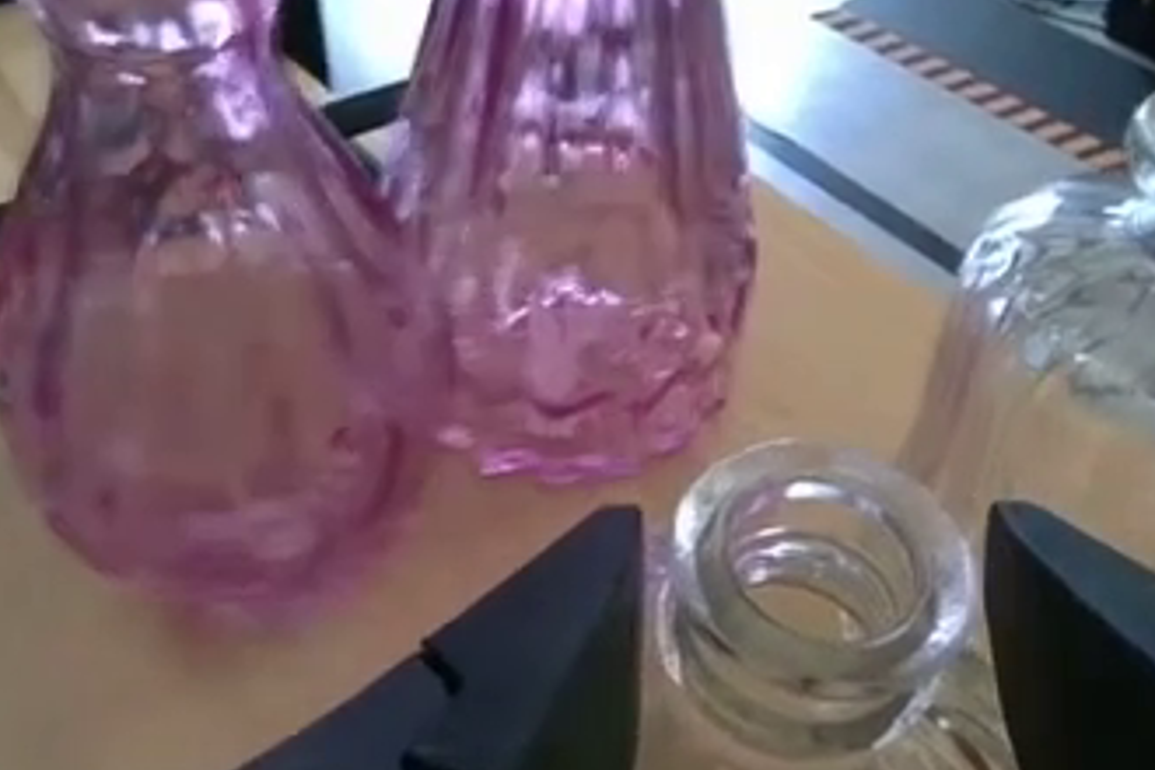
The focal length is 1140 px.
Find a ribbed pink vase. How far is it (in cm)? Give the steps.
Position in the image: (568, 169)
Endpoints: (408, 118), (732, 86)
Span in the image = √((732 - 408)² + (118 - 86)²) = 326 px
Real span ≈ 5.1 cm
Distance = focal length × real span / span in the image = 1140 × 5.1 / 326 = 17.8 cm
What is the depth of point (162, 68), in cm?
12.1
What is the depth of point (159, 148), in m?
0.128
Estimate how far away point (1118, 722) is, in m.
0.077
